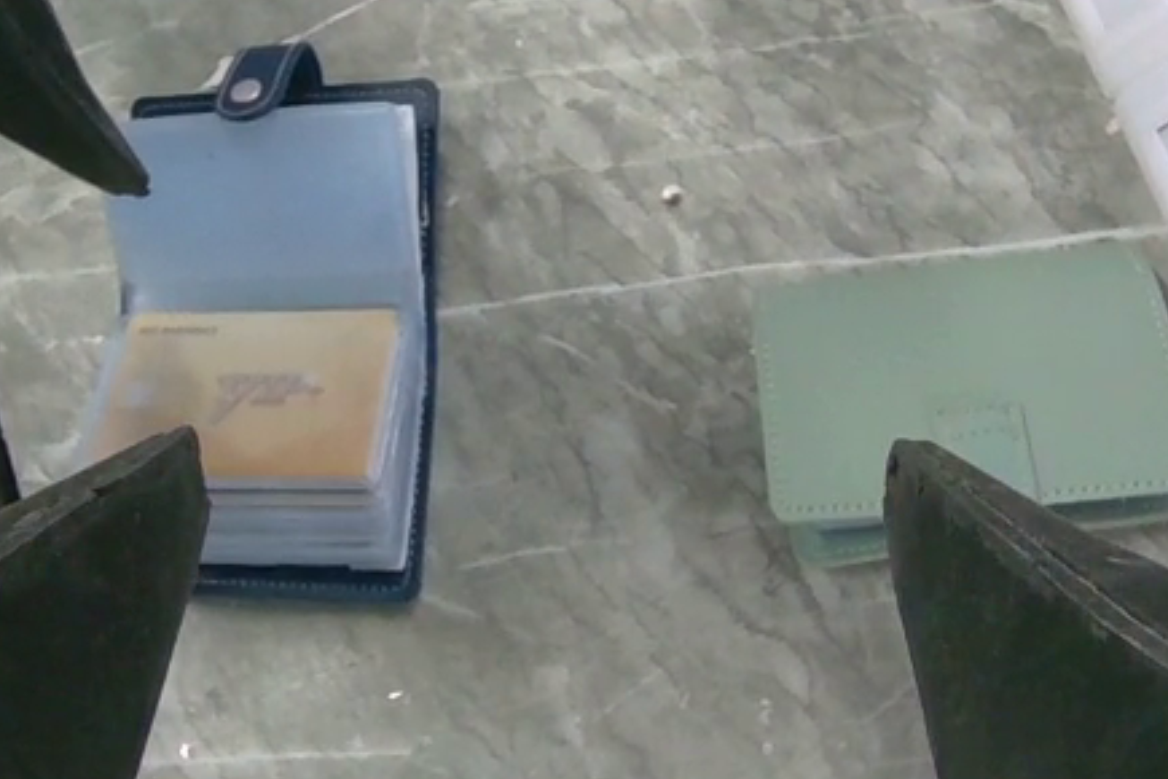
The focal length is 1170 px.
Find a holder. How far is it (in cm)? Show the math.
Location: (280, 232)
Opposite edges: (244, 596), (281, 46)
Apparent size = sqrt((281 - 244)^2 + (596 - 46)^2) = 551 px
Real size: about 16.1 cm
Depth = focal length * real size / apparent size = 1170 * 16.1 / 551 = 34.2 cm
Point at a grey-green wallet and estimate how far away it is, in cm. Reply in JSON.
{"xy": [981, 390], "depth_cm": 29.3}
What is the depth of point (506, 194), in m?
0.367
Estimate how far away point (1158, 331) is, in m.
0.293
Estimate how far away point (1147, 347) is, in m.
0.291
